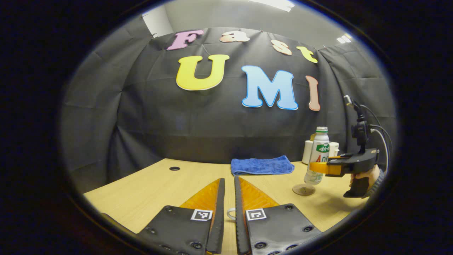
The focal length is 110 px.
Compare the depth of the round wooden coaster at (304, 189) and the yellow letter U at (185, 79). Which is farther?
Between the yellow letter U at (185, 79) and the round wooden coaster at (304, 189), the one that lies farther from the camera is the yellow letter U.
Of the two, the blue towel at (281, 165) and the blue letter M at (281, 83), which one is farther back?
Seen from the camera, of the blue towel at (281, 165) and the blue letter M at (281, 83) the further one is the blue letter M.
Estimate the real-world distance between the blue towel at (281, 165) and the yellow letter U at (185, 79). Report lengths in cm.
The real-world distance between the blue towel at (281, 165) and the yellow letter U at (185, 79) is approximately 82.0 cm.
